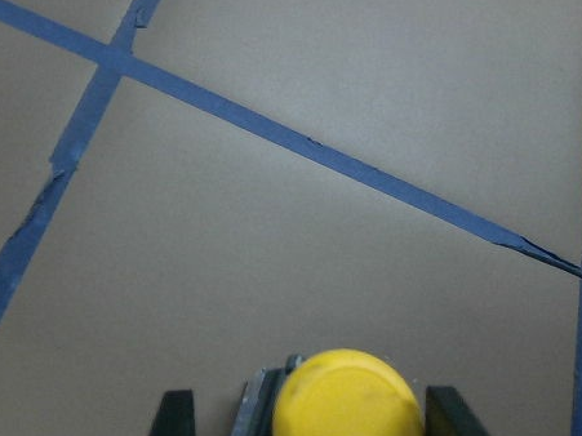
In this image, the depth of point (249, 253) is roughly 23.3 cm.
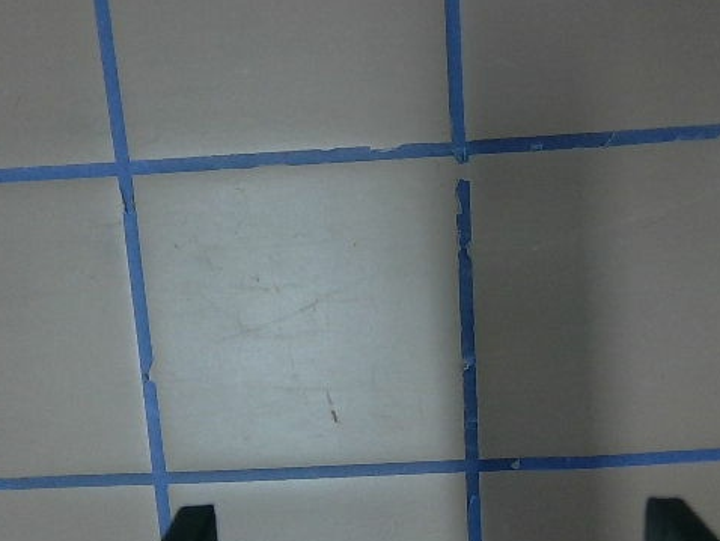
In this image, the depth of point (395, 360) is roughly 51.8 cm.
